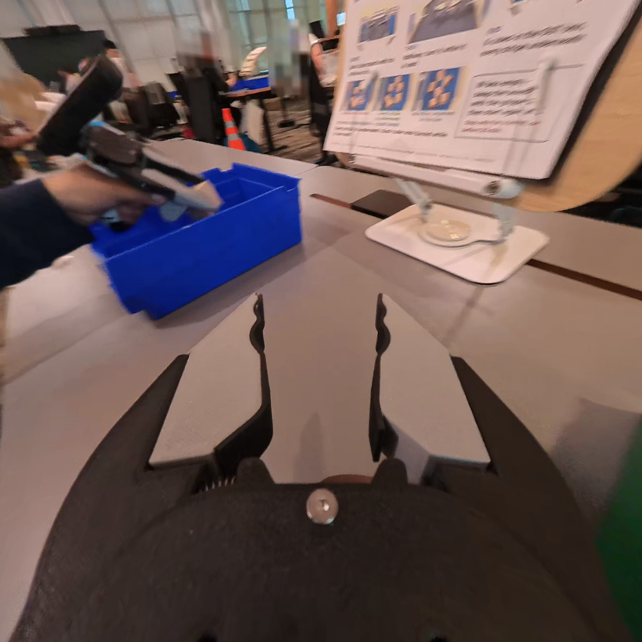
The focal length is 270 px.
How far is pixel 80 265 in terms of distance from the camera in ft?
1.704

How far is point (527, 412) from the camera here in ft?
0.727

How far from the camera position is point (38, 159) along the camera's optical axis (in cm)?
168.1

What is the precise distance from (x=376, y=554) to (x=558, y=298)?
0.376m

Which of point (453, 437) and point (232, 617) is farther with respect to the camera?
point (453, 437)

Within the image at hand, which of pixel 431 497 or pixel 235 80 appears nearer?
pixel 431 497

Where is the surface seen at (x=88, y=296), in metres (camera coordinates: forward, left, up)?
(0.436, 0.376, 0.040)

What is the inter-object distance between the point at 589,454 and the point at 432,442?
8.75 inches

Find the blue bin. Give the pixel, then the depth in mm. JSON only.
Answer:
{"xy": [208, 250], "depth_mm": 362}

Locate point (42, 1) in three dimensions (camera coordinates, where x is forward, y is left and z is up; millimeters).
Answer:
(4175, 4315, 4953)

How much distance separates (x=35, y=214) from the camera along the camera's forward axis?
1.045 feet

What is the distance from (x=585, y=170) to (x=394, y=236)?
250 mm

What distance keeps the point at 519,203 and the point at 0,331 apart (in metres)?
0.883

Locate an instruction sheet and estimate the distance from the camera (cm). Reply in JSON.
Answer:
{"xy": [469, 87], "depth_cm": 25.0}

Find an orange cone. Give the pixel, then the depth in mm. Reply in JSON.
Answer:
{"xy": [231, 130], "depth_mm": 3098}

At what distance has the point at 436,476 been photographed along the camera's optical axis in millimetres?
61

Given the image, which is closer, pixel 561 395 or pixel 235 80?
pixel 561 395

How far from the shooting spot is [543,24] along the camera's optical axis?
0.204 meters

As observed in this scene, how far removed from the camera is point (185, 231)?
32.6cm

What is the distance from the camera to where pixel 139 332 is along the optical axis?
1.170 ft
